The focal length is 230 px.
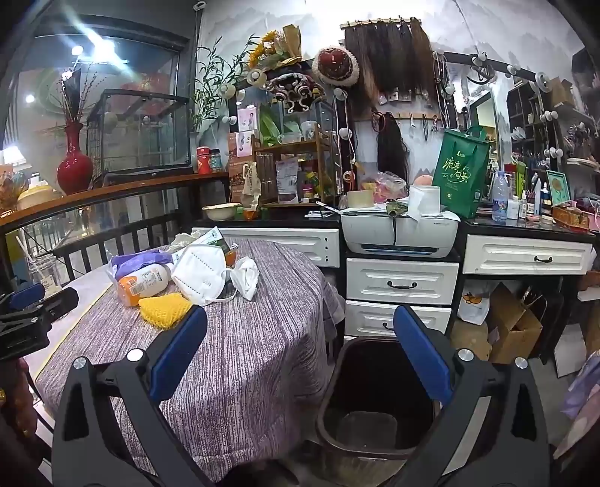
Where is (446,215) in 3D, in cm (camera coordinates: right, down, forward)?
(48.4, -9.0, 66.1)

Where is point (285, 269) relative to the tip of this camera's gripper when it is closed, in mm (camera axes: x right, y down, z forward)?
(-36, 26, 388)

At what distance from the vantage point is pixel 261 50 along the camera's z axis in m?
1.015

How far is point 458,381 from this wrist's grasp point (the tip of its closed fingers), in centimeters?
9.3

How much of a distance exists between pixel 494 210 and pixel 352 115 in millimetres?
800

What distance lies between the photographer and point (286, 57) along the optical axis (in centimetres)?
101.7

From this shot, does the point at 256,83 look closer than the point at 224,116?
Yes

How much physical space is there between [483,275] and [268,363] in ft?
2.736

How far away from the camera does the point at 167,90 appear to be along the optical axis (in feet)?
4.866

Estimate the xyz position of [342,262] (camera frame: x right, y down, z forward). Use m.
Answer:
(0.154, 0.075, 0.870)

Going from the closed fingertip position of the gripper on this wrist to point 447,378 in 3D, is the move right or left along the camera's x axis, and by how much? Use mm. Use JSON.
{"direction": "right", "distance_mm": 48}

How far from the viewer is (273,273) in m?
0.501

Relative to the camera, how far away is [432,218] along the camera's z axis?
2.127ft

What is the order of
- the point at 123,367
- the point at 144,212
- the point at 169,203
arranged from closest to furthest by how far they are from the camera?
the point at 123,367, the point at 144,212, the point at 169,203

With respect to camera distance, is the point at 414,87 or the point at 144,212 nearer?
the point at 414,87

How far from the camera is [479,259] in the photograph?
65.2cm

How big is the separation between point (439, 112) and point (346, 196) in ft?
2.290

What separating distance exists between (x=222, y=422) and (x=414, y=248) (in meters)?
0.745

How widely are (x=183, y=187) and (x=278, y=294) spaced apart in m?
1.544

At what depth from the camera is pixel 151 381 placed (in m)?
0.055

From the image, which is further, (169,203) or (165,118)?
(169,203)

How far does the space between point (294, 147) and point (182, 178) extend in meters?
0.611

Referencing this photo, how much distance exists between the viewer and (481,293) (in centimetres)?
88.5

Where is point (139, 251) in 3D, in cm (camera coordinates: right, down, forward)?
(-118.3, 6.4, 138.5)

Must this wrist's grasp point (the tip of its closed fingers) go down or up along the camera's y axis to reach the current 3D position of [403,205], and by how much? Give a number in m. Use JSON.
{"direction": "up", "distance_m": 0.160}

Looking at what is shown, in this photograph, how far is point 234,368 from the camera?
23.0cm

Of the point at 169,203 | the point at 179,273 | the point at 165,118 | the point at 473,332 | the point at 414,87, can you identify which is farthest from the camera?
the point at 169,203
